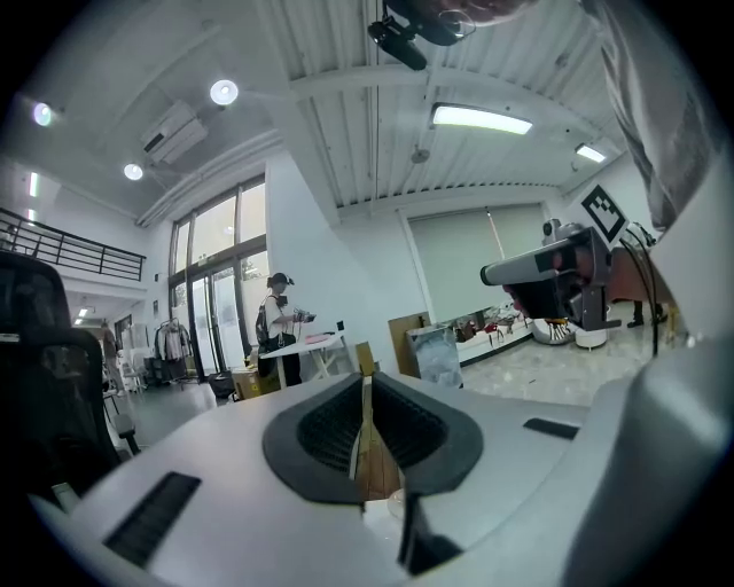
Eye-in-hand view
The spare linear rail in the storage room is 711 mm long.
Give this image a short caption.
Gripper's-eye view of a bright workspace
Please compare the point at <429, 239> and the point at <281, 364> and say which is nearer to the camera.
The point at <281, 364>.
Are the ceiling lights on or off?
The ceiling lights are on.
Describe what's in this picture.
A fisheye view from a gripper shows its dark jaws in front, with a bright high-ceilinged workspace behind where someone in a cap stands at a white table near tall windows.
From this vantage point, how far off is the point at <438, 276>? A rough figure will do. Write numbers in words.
Two hundred sixty-two centimetres.
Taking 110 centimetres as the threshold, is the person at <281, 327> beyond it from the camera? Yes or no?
Yes.
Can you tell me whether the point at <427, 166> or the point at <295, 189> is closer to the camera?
The point at <427, 166>.
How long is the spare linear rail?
711 mm
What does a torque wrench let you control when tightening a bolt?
The torque applied to it
